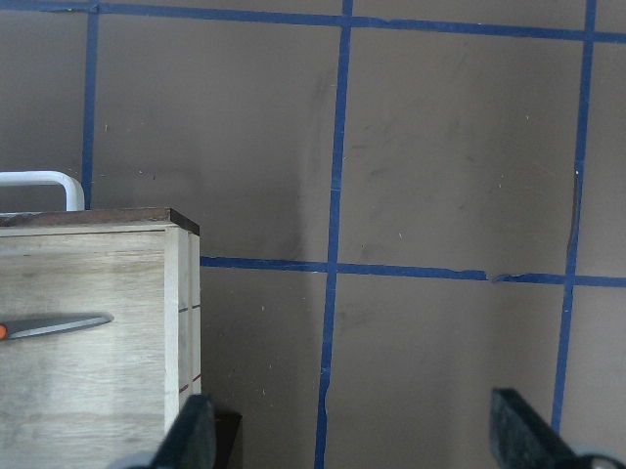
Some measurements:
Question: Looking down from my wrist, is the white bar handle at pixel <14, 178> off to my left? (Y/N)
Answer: Y

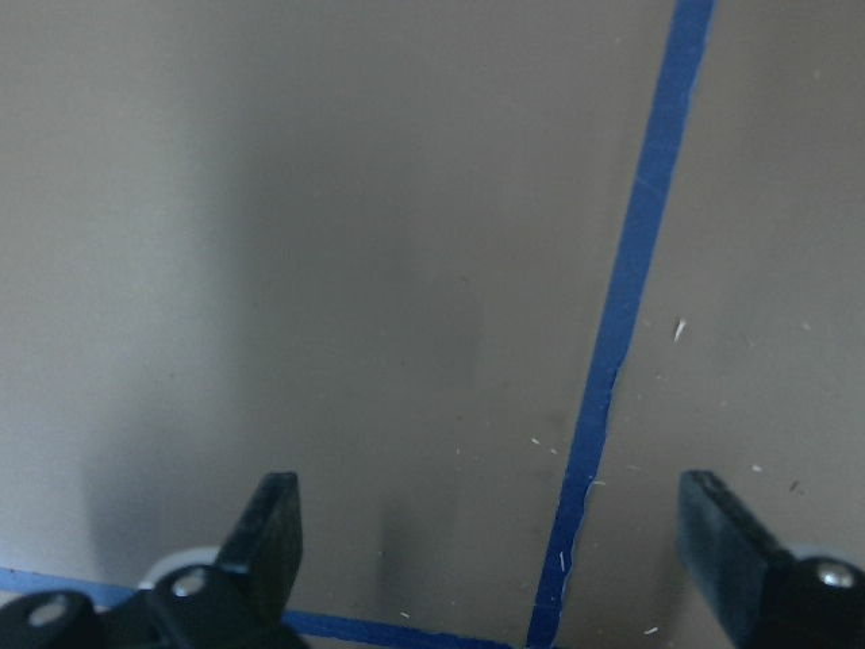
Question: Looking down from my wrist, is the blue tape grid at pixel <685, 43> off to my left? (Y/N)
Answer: N

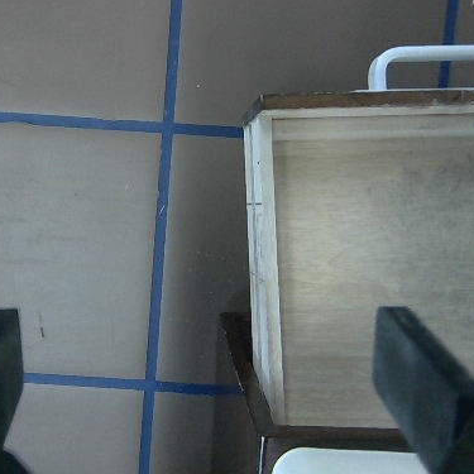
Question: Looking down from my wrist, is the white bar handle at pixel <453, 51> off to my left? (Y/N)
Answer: N

